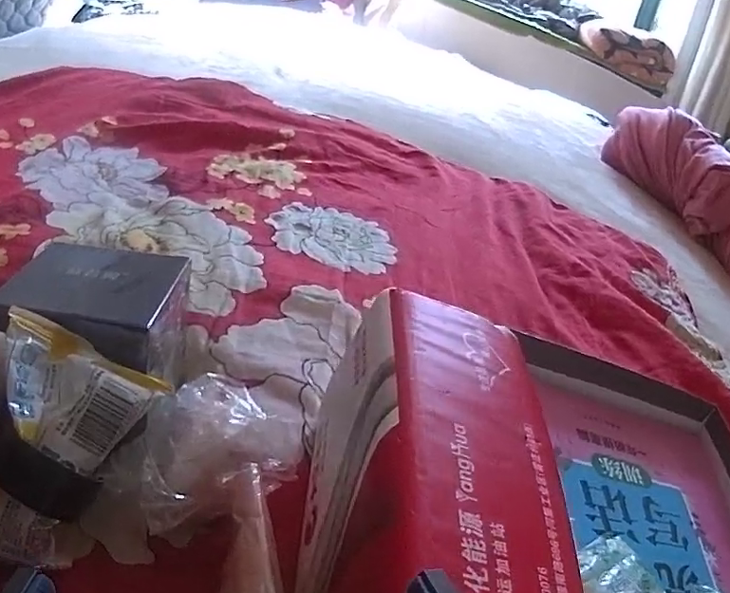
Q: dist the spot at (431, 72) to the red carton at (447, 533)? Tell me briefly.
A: Estimated: 136.6 cm.
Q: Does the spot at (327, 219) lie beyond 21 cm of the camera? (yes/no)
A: Yes
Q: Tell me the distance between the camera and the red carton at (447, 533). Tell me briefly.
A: 14.7 cm or so.
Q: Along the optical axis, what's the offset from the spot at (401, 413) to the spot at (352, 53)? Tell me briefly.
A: Around 110.6 cm deeper.
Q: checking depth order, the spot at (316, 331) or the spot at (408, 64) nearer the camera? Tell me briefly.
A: The spot at (316, 331) is closer.
